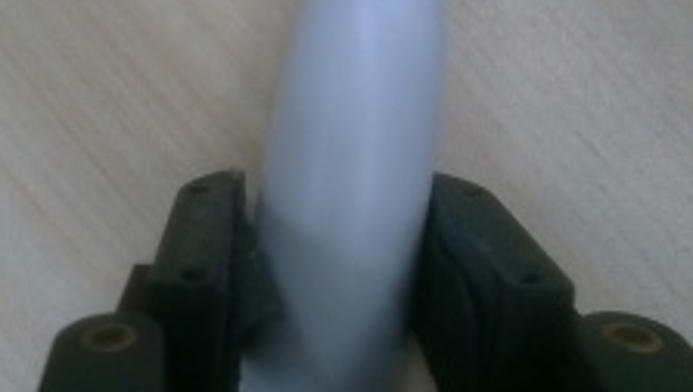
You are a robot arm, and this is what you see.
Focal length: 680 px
Can you tell how far pixel [439, 91] is from the camera in centimetres?
Answer:
8.9
Which is the far one, pixel [309, 331] or pixel [138, 32]?
Answer:
pixel [138, 32]
Given 5 centimeters, is pixel [194, 219] nearer the camera than that?
Answer:
No.
From the camera, how far is pixel [293, 88] in centimetres?
Answer:
8.6
Depth estimate for pixel [76, 129], please. In centimetres, please.
Answer:
11.6
What's the distance to pixel [222, 144] from the camera position in centimetres?
Answer:
11.7
Measure pixel [138, 32] to pixel [222, 144], straight line. In centimetres, please.
Answer:
2.4
